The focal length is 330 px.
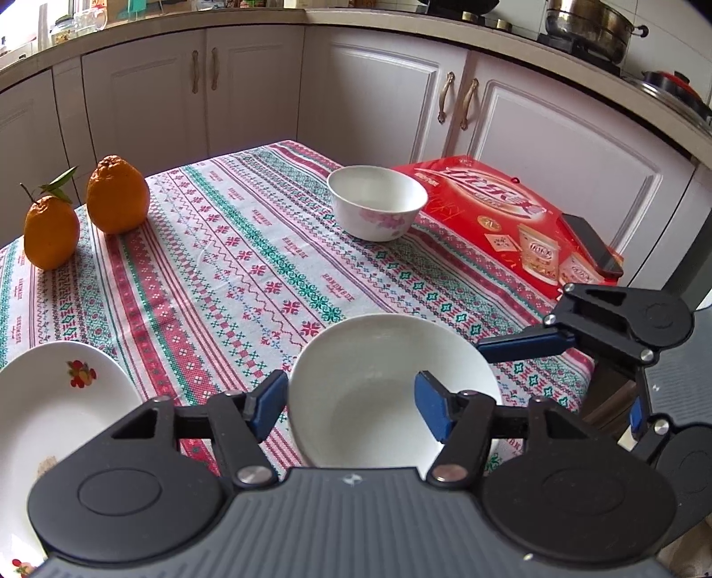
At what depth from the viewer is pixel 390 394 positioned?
7.02 inches

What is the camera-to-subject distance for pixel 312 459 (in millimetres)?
125

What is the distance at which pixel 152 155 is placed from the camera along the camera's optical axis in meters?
0.816

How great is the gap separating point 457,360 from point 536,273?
0.982 feet

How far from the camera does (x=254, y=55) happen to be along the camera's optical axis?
2.707 ft

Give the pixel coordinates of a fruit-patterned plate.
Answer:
(54,400)

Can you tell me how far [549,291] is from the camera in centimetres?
37.2

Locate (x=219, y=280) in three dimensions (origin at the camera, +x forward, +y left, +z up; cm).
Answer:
(29.0, 12.3, 1.7)

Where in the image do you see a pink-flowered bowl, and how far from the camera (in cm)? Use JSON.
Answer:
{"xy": [378, 200], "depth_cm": 39.0}

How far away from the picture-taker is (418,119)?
789 millimetres

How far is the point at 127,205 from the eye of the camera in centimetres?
29.5

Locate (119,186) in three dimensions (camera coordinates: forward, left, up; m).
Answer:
(0.278, 0.252, 0.122)

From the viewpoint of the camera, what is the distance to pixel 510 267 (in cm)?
39.2

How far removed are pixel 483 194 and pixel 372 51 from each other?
1.994 ft

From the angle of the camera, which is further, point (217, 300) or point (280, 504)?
point (217, 300)

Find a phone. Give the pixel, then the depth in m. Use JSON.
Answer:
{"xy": [592, 245], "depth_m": 0.464}

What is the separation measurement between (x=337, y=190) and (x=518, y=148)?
55.3 cm

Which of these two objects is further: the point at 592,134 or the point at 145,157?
the point at 145,157

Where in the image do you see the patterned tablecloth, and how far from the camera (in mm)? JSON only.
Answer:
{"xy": [249, 276], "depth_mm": 299}

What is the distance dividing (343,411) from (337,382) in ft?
0.051

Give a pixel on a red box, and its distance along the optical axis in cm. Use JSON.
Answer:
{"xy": [490, 200], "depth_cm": 51.0}

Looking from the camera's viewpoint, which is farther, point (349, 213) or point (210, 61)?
point (210, 61)
